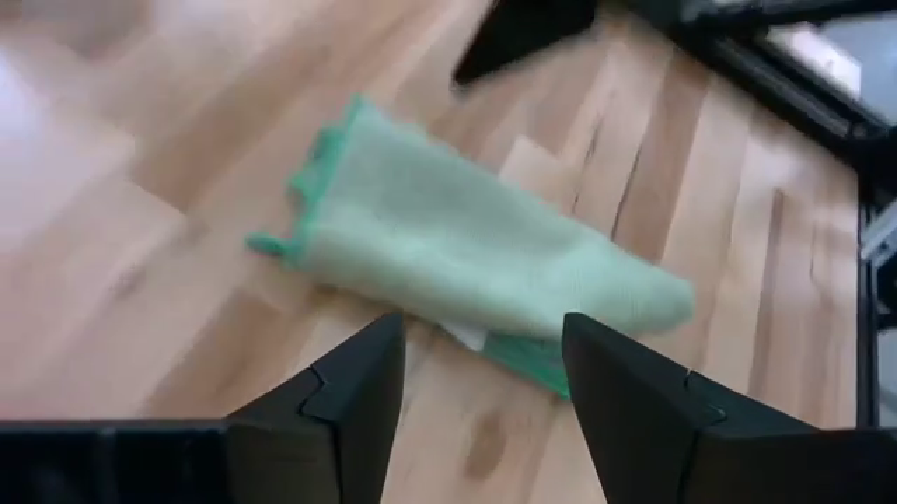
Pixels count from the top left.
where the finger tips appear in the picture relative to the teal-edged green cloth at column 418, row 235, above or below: below
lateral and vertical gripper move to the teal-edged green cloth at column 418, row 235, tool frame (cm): 3 to the left; 2 down
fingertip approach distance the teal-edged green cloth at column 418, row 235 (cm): 14
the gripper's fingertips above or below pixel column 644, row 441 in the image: above
